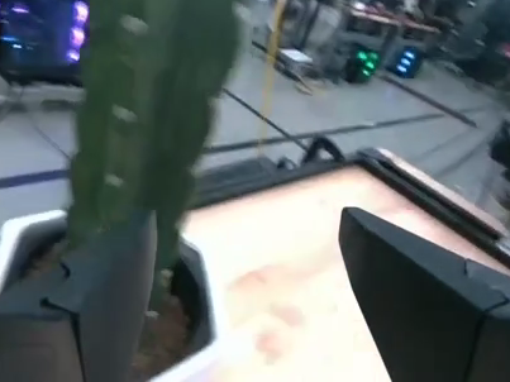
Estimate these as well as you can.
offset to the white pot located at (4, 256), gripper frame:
Left 127 millimeters; down 73 millimeters; forward 97 millimeters
